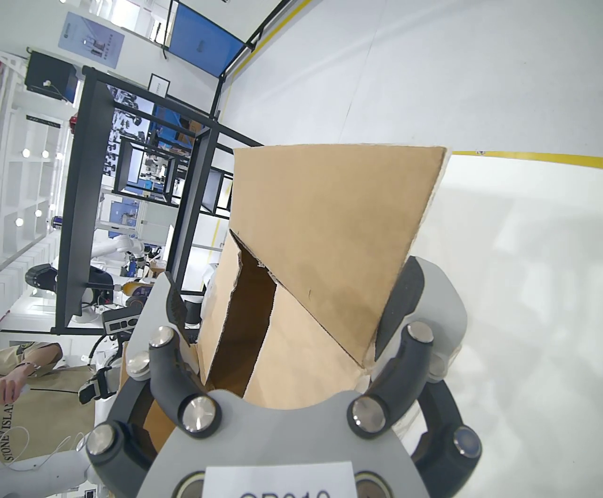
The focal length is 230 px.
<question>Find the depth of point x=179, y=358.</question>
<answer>It's roughly 0.072 metres from the lens.</answer>
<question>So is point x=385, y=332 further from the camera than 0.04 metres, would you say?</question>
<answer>Yes.</answer>
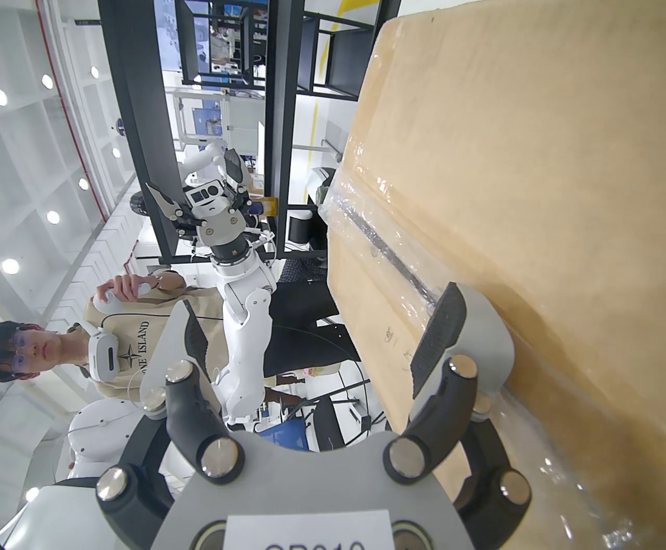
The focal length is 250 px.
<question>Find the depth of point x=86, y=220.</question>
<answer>It's roughly 4.018 metres from the lens.</answer>
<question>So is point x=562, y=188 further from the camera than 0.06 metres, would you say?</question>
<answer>Yes.</answer>
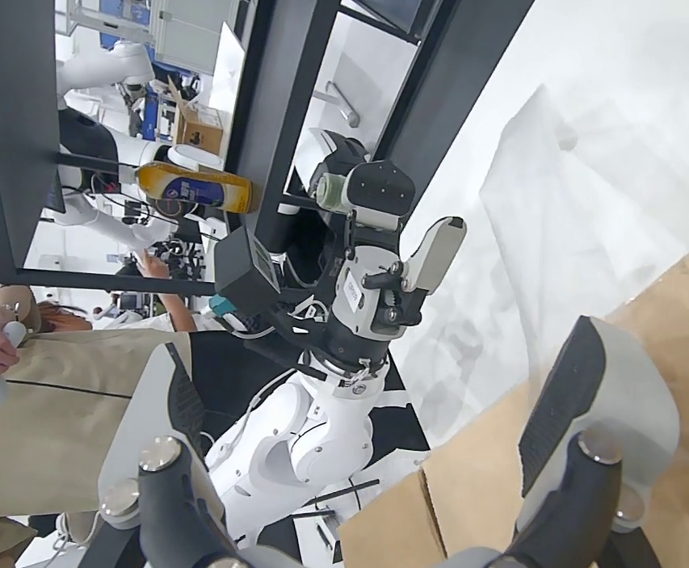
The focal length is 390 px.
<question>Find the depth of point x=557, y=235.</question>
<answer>It's roughly 0.311 metres from the lens.</answer>
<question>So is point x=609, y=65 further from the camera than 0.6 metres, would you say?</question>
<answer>No.</answer>
